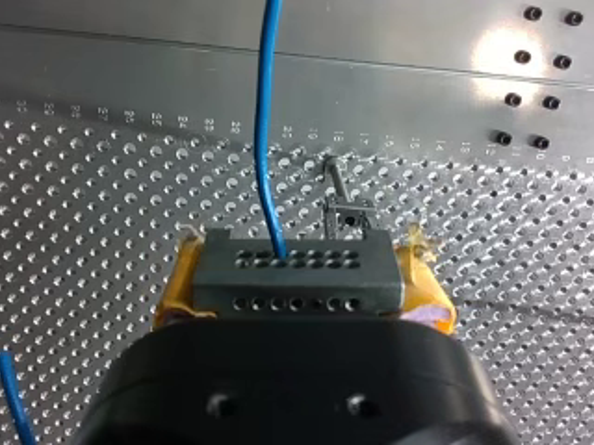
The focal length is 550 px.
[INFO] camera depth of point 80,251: 46 cm.
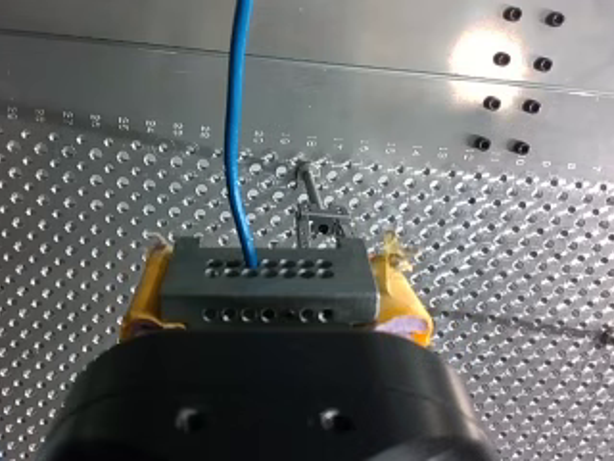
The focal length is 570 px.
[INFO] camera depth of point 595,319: 51 cm.
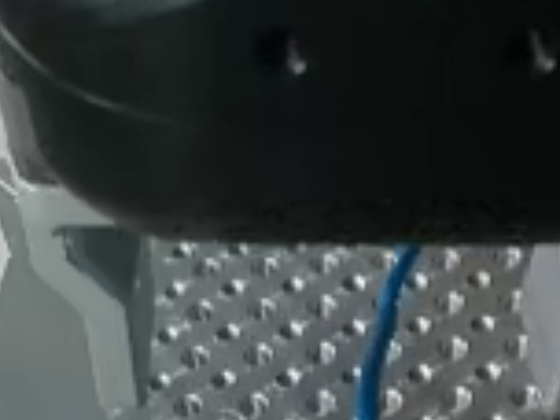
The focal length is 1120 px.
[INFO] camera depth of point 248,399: 33 cm.
